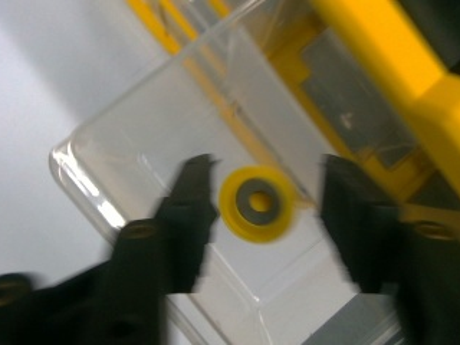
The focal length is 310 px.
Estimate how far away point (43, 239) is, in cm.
37.1
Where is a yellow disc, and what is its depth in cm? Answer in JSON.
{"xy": [259, 191], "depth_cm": 8.8}
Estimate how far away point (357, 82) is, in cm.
19.1
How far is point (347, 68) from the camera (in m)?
0.191
